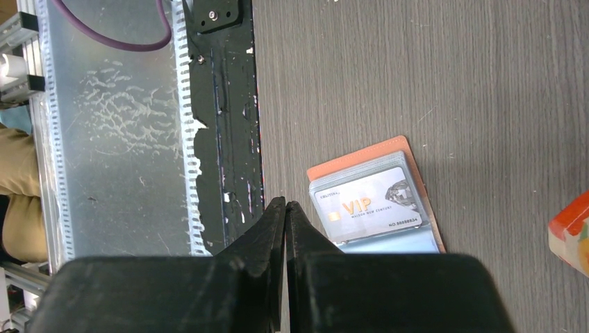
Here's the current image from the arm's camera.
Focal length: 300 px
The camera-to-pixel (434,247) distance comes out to 9.9 inches.
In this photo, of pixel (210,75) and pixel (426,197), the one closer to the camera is pixel (426,197).
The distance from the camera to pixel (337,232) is 11.5 inches.
